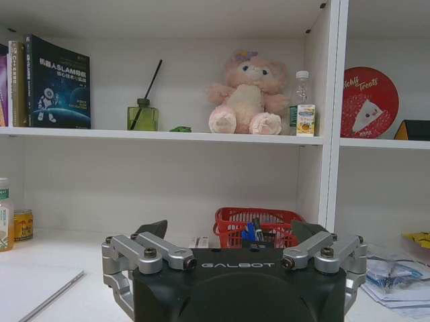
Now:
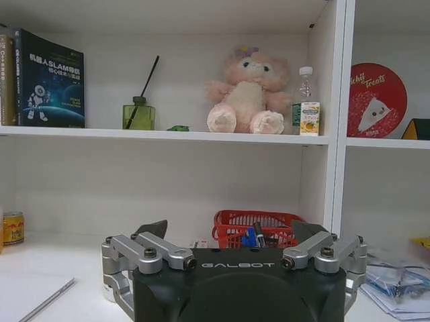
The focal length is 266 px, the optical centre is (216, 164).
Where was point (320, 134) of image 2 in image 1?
[315, 135]
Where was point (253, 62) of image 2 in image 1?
[252, 66]
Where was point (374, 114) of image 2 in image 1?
[367, 115]
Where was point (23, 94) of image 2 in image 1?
[34, 97]
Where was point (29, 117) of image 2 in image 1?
[39, 118]
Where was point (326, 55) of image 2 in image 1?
[321, 60]
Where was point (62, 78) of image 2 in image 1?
[70, 81]
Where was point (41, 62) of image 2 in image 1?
[50, 66]
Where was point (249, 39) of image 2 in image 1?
[248, 44]
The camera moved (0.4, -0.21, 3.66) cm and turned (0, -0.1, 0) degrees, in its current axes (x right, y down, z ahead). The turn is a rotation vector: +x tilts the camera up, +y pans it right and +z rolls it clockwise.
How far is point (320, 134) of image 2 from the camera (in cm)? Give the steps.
Same point in image 1: (315, 135)
Lens distortion: small
Corrected for the turn = (315, 135) rotated by (0, 0.1, 0) degrees = (316, 135)
Disparity in x = 316 - 320 = -4 px, too small to triangulate
Estimated depth ≈ 63.7 cm
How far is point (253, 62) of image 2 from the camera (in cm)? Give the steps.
Same point in image 1: (252, 66)
Lens distortion: small
Corrected for the turn = (252, 66) rotated by (0, 0.1, 0) degrees = (252, 66)
Disparity in y = 66 - 62 = 4 px, too small to triangulate
Estimated depth ≈ 72.7 cm
